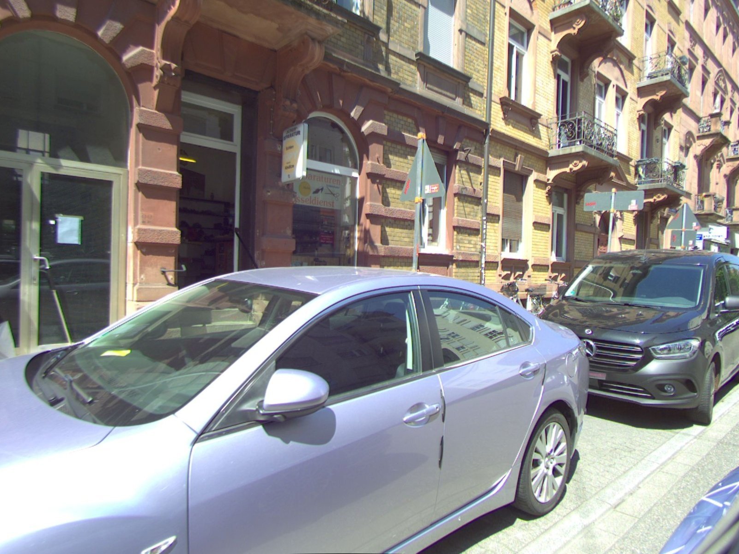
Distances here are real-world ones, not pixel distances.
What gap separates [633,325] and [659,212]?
1681cm

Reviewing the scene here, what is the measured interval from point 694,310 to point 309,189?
5794mm

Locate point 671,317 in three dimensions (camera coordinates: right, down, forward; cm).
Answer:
(288, 37, 454)

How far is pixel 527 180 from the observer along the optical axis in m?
11.8

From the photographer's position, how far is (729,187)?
2702 cm

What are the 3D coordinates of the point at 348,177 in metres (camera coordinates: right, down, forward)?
(-0.36, -1.64, 7.84)

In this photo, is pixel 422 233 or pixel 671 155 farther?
pixel 671 155

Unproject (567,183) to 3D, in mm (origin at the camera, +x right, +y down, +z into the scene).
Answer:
(5624, -2564, 13307)

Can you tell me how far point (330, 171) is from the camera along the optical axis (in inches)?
306

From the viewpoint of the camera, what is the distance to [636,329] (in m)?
4.43

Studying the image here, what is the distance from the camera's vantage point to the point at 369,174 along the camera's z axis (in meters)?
8.04

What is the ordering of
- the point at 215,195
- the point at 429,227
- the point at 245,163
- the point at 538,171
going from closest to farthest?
the point at 245,163 < the point at 215,195 < the point at 429,227 < the point at 538,171

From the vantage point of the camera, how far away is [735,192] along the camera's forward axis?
27.1m

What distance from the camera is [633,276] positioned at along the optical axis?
258 inches

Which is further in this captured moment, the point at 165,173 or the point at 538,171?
the point at 538,171

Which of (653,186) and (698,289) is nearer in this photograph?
(698,289)

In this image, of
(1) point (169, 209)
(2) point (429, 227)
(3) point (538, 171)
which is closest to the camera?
(2) point (429, 227)

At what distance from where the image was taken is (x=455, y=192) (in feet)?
32.2

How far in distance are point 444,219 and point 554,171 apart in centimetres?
455

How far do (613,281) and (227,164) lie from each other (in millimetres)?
5819

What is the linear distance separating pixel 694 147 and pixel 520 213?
1530 centimetres

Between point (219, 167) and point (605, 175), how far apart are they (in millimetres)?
10699

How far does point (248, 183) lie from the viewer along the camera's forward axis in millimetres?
6411
